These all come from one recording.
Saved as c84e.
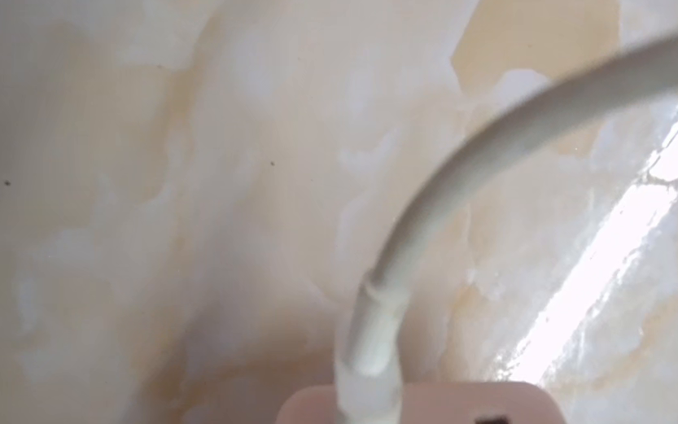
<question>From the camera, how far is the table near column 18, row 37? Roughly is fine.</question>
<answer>9 cm</answer>
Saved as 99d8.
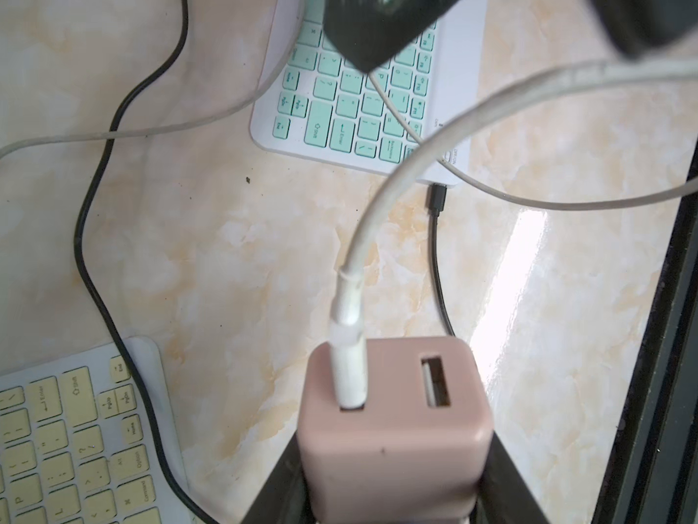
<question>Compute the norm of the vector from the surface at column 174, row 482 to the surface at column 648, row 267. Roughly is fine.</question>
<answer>34 cm</answer>
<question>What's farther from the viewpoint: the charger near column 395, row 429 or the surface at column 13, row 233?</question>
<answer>The surface at column 13, row 233</answer>
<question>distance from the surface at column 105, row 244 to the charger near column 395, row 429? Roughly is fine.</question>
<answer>23 cm</answer>
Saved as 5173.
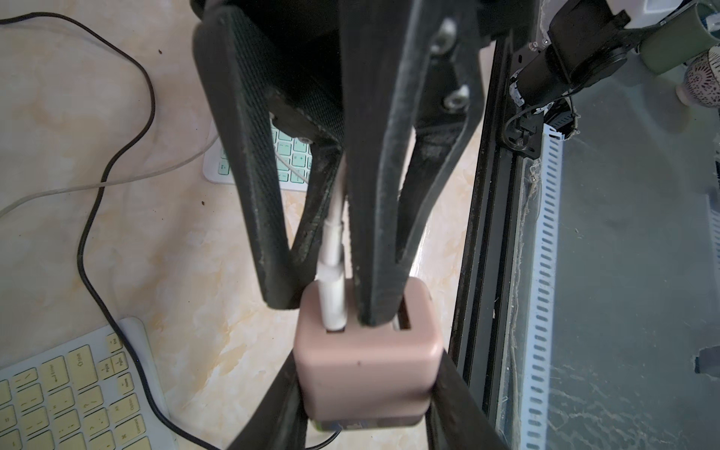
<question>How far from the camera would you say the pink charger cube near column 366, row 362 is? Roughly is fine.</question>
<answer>7 cm</answer>
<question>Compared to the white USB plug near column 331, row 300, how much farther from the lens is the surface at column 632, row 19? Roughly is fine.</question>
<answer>18 cm</answer>
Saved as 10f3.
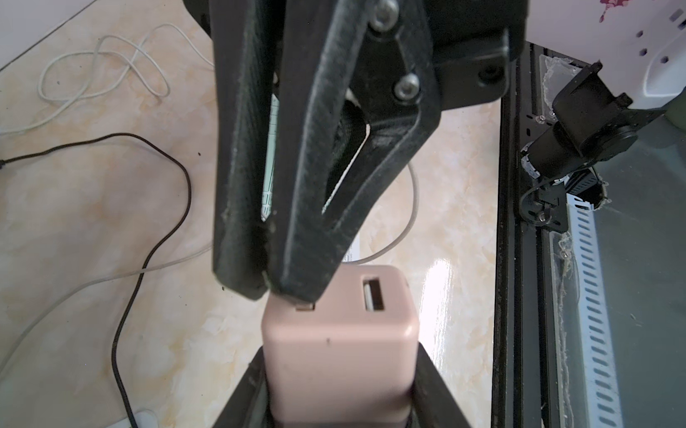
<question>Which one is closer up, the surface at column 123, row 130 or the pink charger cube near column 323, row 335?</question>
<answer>The pink charger cube near column 323, row 335</answer>
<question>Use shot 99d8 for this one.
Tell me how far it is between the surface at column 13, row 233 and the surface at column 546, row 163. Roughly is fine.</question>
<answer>35 cm</answer>
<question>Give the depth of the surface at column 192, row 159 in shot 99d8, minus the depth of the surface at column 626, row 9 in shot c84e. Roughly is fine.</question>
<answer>13 cm</answer>
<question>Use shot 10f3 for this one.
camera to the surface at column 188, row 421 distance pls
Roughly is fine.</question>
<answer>25 cm</answer>
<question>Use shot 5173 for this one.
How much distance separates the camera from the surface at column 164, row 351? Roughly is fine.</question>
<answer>22 cm</answer>
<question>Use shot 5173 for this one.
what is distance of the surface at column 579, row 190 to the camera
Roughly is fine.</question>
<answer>38 cm</answer>
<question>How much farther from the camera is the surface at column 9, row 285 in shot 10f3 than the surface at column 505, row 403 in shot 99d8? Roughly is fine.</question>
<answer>5 cm</answer>
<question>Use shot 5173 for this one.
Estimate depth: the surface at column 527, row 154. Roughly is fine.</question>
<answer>36 cm</answer>
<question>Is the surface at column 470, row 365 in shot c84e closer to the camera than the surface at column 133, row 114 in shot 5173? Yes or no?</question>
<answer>Yes</answer>
